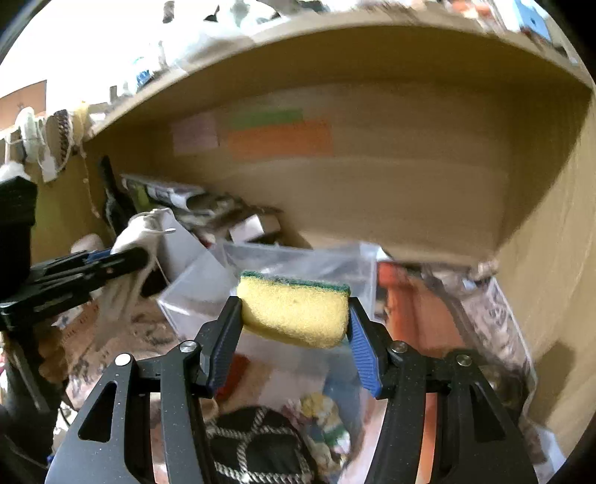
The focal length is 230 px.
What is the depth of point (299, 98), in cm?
32.4
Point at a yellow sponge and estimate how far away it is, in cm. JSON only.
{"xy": [303, 313], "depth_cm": 10.8}
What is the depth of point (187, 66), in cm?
15.0
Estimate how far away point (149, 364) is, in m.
0.064
